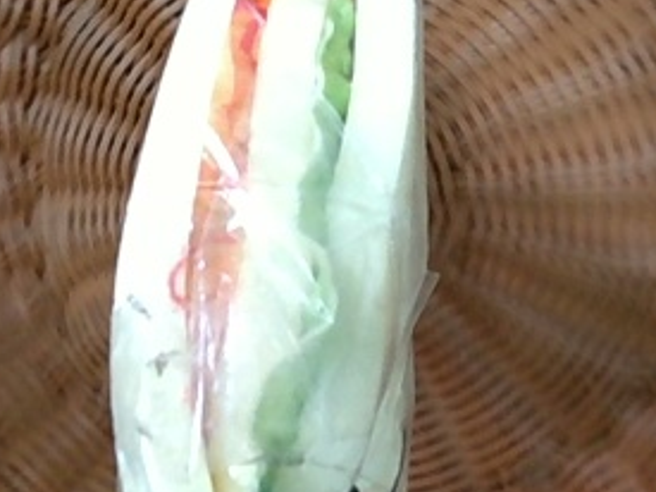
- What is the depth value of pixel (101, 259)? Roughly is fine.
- roughly 32 centimetres
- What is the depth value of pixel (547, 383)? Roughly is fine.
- roughly 29 centimetres
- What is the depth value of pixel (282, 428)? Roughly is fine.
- roughly 12 centimetres
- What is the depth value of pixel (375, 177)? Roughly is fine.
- roughly 14 centimetres
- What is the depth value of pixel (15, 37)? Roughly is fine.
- roughly 30 centimetres
